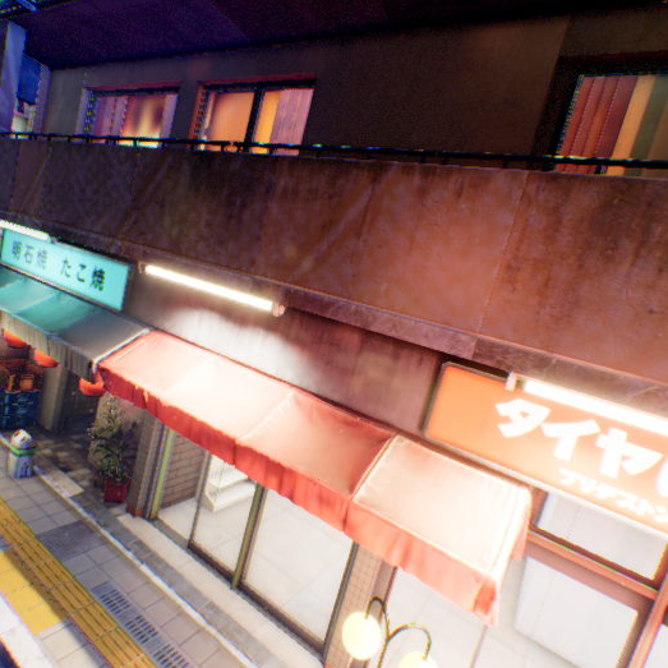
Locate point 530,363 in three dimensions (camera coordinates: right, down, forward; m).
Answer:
(1.21, 0.19, 2.58)

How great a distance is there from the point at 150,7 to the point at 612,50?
525 cm

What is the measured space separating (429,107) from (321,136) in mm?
1312

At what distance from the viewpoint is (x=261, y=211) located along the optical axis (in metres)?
3.65

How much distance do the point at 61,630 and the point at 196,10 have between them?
24.4 ft

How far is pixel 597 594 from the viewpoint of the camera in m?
5.93

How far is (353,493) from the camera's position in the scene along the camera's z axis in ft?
11.5

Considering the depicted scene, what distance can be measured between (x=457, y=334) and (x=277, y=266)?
1625mm

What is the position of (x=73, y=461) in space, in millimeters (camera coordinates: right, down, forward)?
(-5087, 2502, 7703)

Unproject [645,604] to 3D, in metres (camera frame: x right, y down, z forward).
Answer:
(2.65, 2.32, 3.52)

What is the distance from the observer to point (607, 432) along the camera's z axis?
319cm

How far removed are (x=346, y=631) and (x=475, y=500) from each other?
1445 mm

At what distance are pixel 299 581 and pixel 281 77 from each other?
23.5ft

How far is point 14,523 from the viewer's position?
18.8 feet

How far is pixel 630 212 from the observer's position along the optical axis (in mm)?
2360

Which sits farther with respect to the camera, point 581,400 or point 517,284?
point 581,400

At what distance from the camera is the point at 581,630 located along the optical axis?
19.7 feet

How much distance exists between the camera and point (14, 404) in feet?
26.8

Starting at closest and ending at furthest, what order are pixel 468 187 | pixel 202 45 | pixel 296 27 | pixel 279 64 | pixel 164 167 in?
pixel 468 187
pixel 164 167
pixel 296 27
pixel 279 64
pixel 202 45

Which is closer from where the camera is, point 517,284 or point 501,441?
point 517,284

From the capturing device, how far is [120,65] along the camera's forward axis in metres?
7.04

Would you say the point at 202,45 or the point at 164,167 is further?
the point at 202,45

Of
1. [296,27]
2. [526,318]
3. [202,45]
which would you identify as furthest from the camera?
[202,45]
